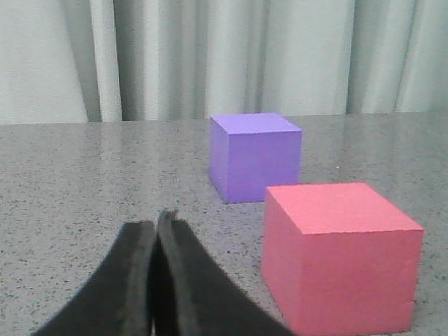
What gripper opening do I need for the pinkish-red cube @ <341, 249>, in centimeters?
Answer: approx. 8.2 centimeters
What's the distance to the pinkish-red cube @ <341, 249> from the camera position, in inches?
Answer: approx. 9.4 inches
